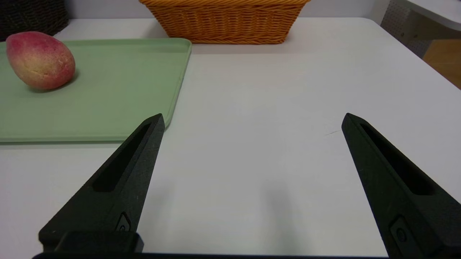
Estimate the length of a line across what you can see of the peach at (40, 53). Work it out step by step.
Physical size ~ 7.7 cm
Edges: (40, 32), (40, 90)
Size in the image = 90 - 32 = 58 px
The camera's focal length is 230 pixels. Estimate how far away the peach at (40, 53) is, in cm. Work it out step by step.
Depth = focal length * physical size / size in the image = 230 * 7.7 / 58 = 30.5 cm
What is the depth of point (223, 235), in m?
0.183
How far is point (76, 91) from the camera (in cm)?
33.0
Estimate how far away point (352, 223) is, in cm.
18.8
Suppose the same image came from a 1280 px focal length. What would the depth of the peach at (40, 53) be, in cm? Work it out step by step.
Depth = focal length * physical size / size in the image = 1280 * 7.7 / 58 = 169.9 cm
